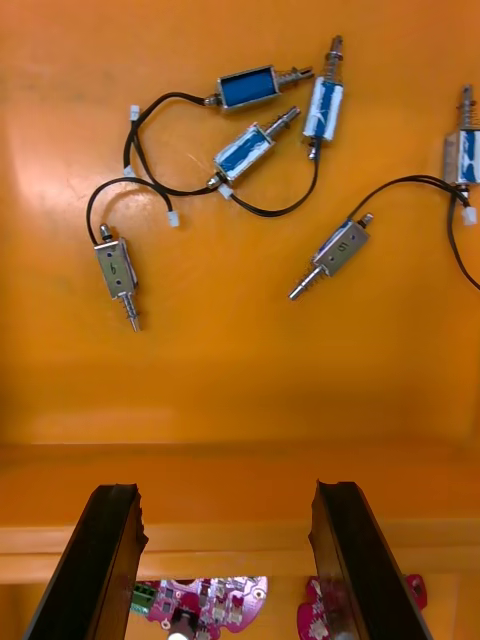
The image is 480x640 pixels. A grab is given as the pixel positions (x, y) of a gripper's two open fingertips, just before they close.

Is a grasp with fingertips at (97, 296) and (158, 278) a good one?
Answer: Yes

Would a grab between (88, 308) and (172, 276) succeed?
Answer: Yes

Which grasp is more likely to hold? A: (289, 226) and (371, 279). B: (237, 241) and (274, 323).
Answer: A

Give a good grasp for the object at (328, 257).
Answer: [[297, 240], [343, 285]]

